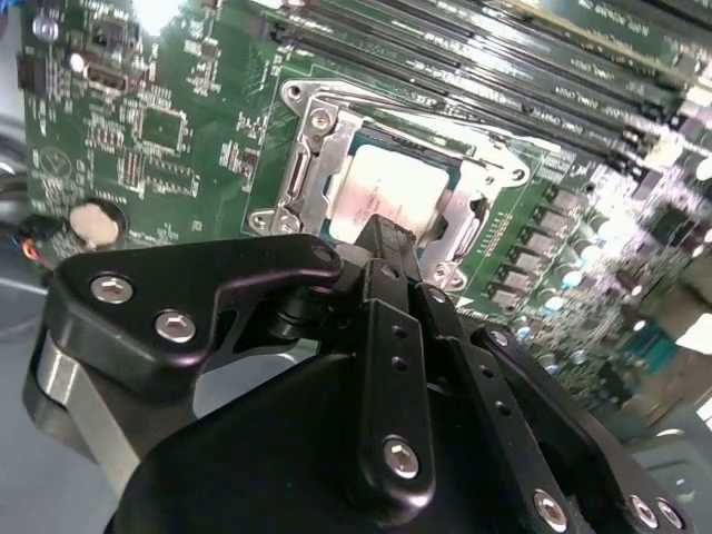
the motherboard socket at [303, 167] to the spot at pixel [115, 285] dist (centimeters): 11
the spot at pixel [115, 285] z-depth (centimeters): 7
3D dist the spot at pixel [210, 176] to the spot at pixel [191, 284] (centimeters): 11
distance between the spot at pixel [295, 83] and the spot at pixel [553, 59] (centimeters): 9
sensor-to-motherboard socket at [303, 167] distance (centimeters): 17
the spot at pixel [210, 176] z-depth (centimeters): 18
